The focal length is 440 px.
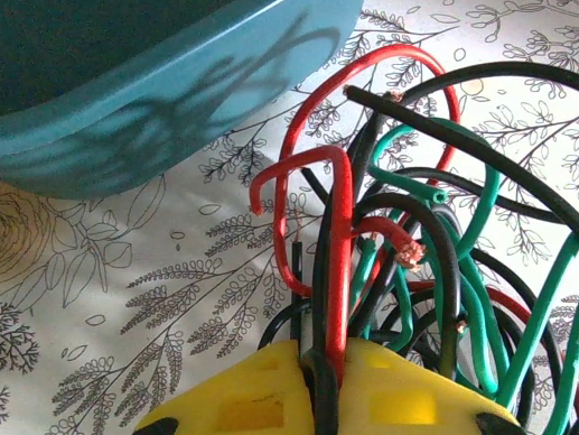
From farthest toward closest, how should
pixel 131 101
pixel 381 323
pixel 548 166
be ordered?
pixel 548 166, pixel 381 323, pixel 131 101

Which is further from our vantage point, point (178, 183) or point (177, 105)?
point (178, 183)

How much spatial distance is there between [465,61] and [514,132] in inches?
1.33

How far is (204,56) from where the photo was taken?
91 millimetres

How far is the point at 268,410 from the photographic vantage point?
7.1 centimetres

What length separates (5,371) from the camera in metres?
0.132

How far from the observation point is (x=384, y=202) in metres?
0.085

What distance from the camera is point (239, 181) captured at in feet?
0.486

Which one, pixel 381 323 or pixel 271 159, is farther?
pixel 271 159

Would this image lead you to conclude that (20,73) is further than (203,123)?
Yes

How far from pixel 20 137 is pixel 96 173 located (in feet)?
0.123

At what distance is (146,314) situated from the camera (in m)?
0.136

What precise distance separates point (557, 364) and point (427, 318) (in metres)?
0.043

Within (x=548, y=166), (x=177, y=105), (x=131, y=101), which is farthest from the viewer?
(x=548, y=166)

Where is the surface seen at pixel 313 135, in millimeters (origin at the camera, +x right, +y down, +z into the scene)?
(8, -29, 153)

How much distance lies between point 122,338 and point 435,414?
99 mm

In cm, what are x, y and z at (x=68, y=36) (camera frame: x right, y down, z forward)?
(-7.9, -6.5, 16.0)

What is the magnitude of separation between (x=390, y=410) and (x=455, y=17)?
0.511 ft

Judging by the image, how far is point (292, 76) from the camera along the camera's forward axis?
0.474 ft

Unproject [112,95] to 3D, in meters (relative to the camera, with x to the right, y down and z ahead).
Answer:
(-0.033, -0.023, 0.083)

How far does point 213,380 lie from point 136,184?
78 mm

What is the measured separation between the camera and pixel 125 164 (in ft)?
0.395

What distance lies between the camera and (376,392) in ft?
0.229
